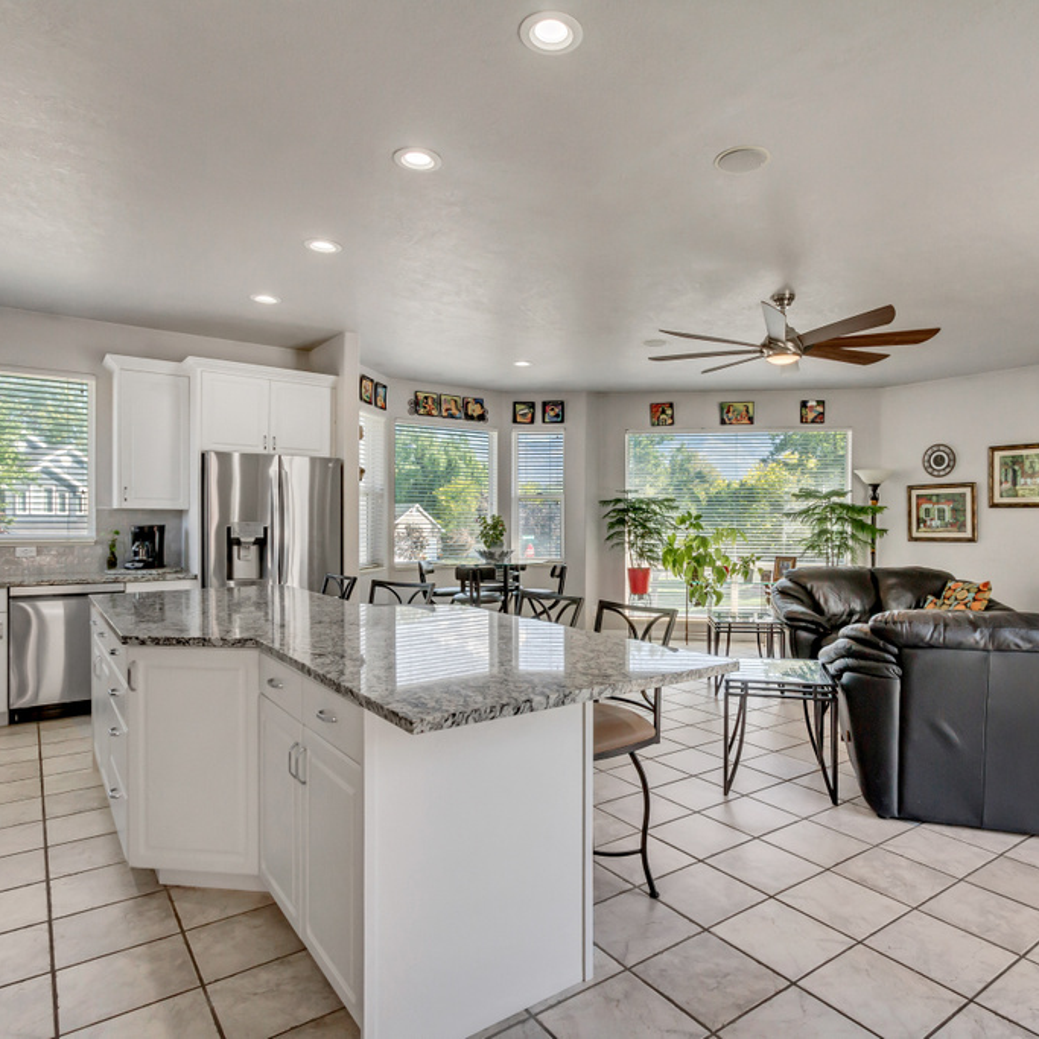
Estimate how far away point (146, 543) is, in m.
5.137
